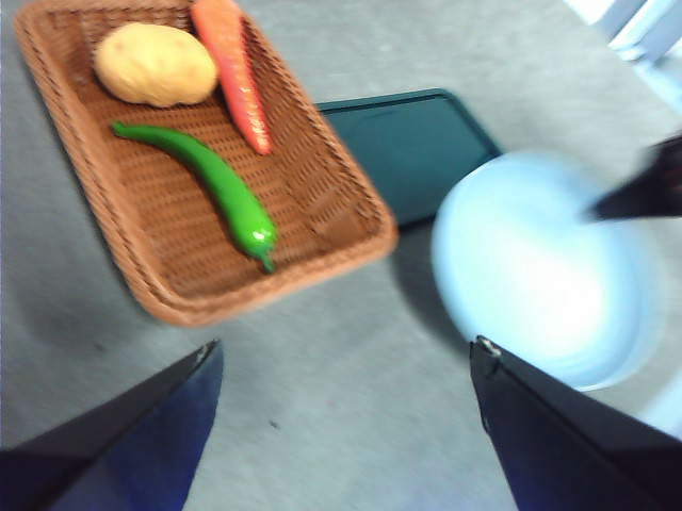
Q1. what move in the camera's directions, left/right, up/down and forward/back, gets the pepper at (252, 228) to where the brown woven basket at (178, 260) is?
1) 5.3 centimetres right, 2.3 centimetres down and 0.1 centimetres back 2) 5.3 centimetres left, 2.3 centimetres down and 0.1 centimetres back 3) 5.3 centimetres left, 2.3 centimetres up and 0.1 centimetres back 4) 5.3 centimetres right, 2.3 centimetres up and 0.1 centimetres back
A1. 2) 5.3 centimetres left, 2.3 centimetres down and 0.1 centimetres back

Q2. Is the carrot within 69 centimetres of the gripper's fingertips by straight-line distance?
1) No 2) Yes
A2. 2) Yes

Q3. To line up with the potato, does the gripper go right or left?
1) left 2) right
A3. 1) left

